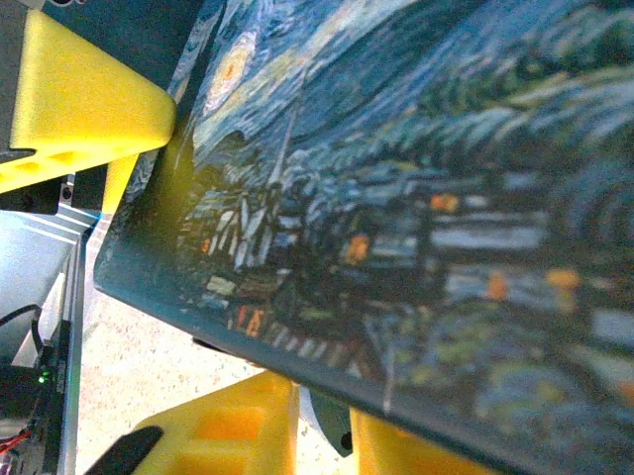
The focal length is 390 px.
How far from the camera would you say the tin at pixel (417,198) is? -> approx. 4.0 centimetres
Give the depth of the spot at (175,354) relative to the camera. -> approx. 23.0 centimetres
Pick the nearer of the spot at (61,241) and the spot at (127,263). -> the spot at (127,263)
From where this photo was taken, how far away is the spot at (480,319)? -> approx. 3.2 centimetres
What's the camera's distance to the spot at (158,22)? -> approx. 55.7 centimetres
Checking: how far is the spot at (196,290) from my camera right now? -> approx. 6.7 centimetres
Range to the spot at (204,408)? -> approx. 7.1 centimetres
